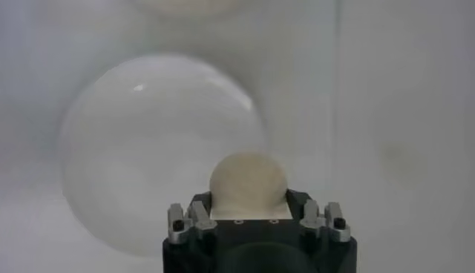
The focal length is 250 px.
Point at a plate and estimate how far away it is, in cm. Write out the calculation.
Location: (149, 142)
Edges: (77, 217), (221, 73)
Size in pixels = sqrt((221 - 77)^2 + (217 - 73)^2) = 204 px
True size: about 30.9 cm
Distance = focal length * true size / size in pixels = 250 * 30.9 / 204 = 37.9 cm
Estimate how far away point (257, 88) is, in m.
0.458
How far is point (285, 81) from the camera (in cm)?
48.0
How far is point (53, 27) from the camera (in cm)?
34.2
